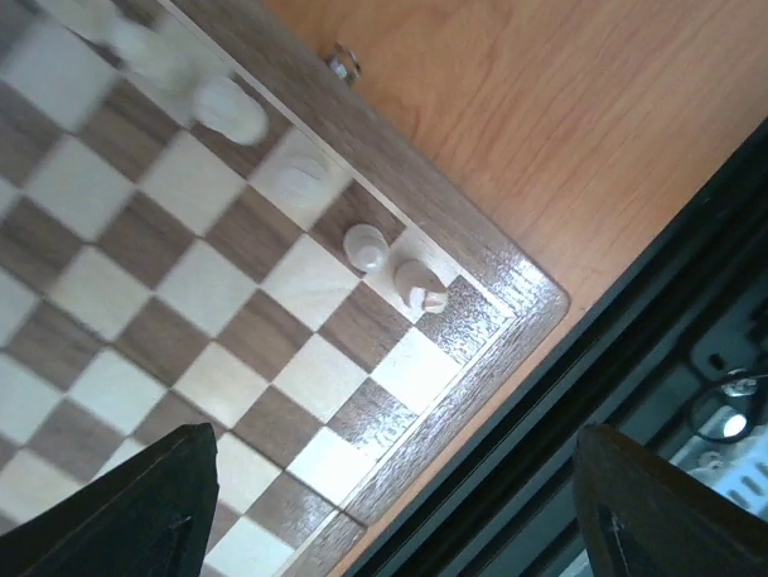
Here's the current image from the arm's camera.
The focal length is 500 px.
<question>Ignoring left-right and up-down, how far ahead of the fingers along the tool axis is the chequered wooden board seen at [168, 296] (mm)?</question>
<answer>108</answer>
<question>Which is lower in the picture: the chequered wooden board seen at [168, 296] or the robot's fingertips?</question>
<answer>the robot's fingertips</answer>
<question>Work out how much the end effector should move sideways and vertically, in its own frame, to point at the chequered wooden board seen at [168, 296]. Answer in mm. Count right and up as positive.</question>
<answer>(-94, -21)</answer>
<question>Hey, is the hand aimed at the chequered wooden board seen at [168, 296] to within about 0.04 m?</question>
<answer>no</answer>
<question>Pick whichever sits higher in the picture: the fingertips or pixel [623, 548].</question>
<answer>the fingertips</answer>
